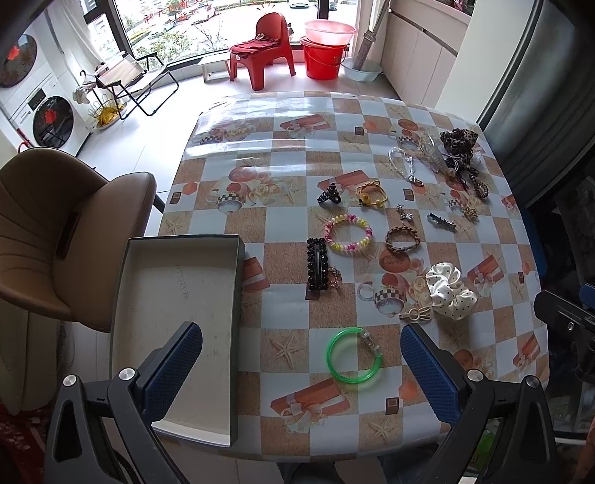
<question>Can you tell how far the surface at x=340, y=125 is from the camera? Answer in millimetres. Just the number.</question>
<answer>455</answer>
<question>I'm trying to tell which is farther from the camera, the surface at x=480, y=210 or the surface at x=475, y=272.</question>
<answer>surface at x=480, y=210</answer>
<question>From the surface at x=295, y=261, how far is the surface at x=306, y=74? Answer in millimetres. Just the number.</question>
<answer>1785</answer>
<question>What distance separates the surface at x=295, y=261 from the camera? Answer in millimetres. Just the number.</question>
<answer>340</answer>
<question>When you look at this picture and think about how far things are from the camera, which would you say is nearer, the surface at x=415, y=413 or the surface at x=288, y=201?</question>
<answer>surface at x=415, y=413</answer>
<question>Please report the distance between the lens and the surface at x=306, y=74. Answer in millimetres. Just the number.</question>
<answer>1520</answer>
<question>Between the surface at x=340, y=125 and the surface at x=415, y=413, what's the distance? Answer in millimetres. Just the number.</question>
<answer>538</answer>
